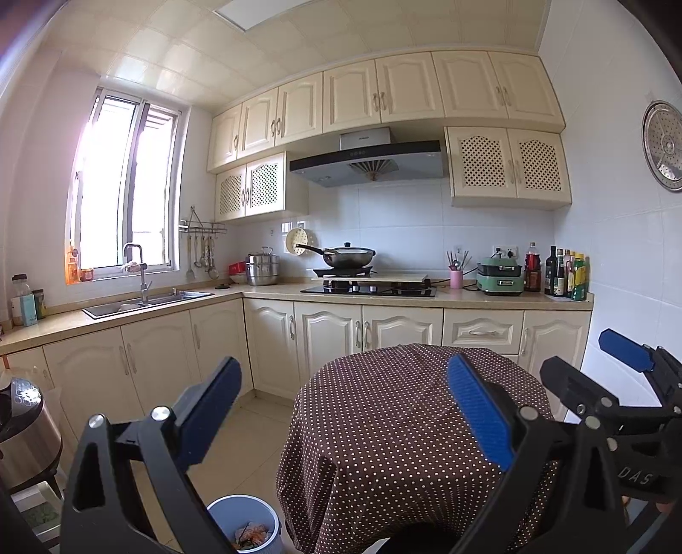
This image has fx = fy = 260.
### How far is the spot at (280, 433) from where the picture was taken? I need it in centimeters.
It's 135.5 cm away.

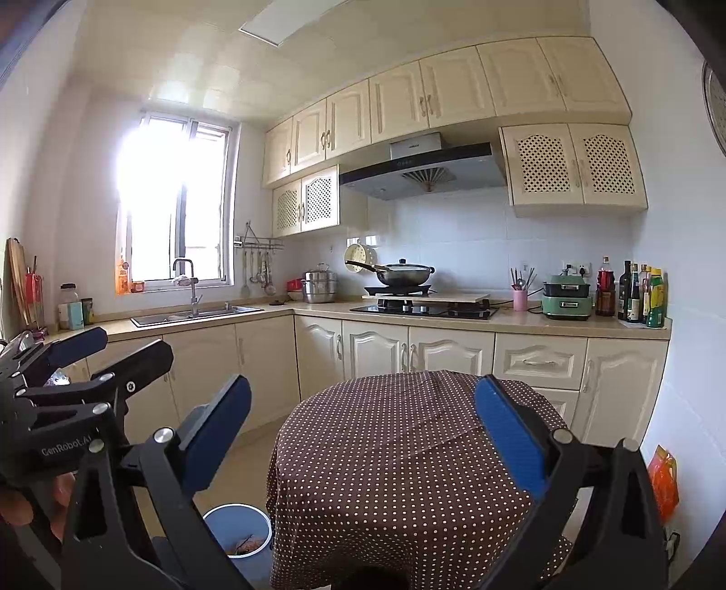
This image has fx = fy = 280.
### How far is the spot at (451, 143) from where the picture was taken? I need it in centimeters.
It's 141.3 cm away.

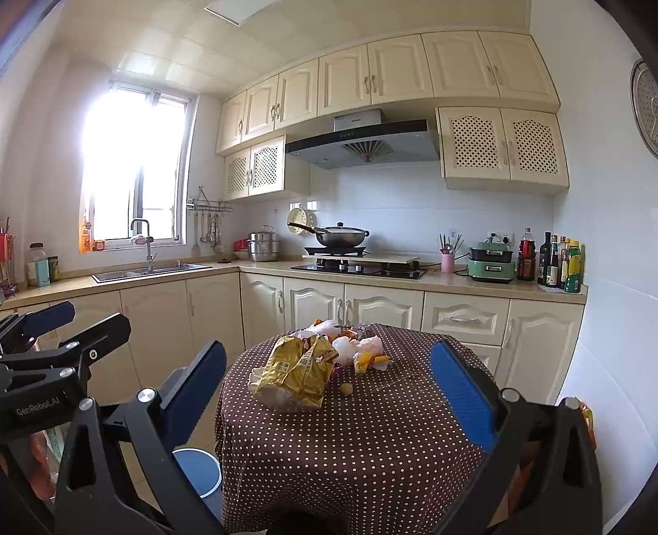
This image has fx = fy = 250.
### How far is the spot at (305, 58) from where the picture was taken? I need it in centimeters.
It's 143.3 cm away.

